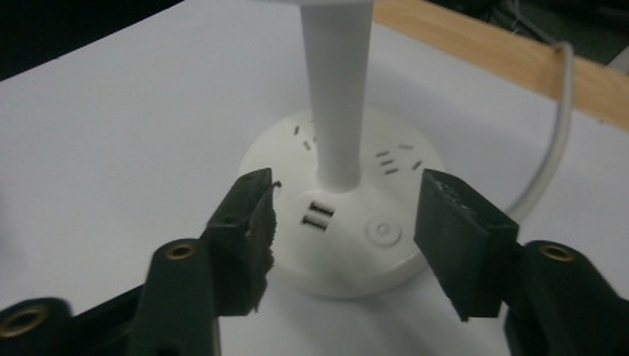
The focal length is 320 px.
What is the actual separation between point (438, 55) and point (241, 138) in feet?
0.60

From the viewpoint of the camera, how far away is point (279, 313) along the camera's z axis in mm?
165

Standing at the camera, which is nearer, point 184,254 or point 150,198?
point 184,254

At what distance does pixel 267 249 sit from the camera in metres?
0.09

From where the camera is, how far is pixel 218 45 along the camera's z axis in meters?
0.31

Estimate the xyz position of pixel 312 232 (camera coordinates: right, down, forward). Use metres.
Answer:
(-0.001, 0.027, 0.157)

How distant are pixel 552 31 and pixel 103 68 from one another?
171.4 cm

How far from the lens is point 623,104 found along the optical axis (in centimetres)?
25.7

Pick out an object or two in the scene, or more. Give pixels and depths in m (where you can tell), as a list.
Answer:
- round button [383,230]: 0.154 m
- white cable [558,135]
- straight upright stem [336,89]: 0.119 m

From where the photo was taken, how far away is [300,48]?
0.30 metres

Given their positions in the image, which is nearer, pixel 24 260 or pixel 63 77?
pixel 24 260

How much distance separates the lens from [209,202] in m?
0.21

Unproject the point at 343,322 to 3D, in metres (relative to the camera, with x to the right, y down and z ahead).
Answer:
(0.015, 0.072, 0.160)

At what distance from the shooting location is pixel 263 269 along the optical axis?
0.09 metres

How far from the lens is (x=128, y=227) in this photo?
20.1cm

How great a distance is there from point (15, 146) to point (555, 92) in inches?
17.35

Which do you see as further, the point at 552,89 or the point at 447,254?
the point at 552,89

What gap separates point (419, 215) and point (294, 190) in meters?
0.08
